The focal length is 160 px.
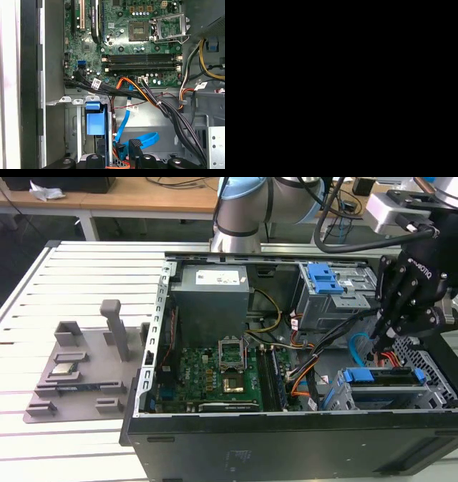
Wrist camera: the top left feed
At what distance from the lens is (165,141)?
13.96 inches

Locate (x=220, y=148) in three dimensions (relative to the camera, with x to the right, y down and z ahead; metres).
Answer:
(0.126, 0.075, 0.193)

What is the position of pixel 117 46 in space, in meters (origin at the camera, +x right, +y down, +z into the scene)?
(0.011, -0.079, 0.344)

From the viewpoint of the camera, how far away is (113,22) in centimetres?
34.5

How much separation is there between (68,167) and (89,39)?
28.4cm

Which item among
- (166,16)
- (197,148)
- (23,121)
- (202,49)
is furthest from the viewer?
(202,49)

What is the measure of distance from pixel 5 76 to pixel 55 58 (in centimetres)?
18.7

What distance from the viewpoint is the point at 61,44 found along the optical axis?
0.315m

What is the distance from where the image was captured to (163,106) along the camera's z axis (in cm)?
28.4

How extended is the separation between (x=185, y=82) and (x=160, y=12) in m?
0.154

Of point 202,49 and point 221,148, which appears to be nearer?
point 221,148

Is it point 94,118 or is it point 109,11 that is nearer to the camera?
point 94,118

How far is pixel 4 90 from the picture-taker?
362mm

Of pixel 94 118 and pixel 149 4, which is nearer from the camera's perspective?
pixel 94 118

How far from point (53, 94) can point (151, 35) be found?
9.08 inches

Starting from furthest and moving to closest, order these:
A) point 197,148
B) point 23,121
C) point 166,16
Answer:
point 166,16 > point 197,148 > point 23,121

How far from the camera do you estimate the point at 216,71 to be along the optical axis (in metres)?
0.349

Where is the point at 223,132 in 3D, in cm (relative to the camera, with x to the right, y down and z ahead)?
(12.9, 5.6, 19.3)

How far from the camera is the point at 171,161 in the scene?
112 mm

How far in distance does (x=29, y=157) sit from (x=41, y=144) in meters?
0.018

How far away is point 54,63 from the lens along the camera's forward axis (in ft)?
0.812

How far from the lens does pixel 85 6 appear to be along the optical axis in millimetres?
341

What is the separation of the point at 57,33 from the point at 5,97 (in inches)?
8.07
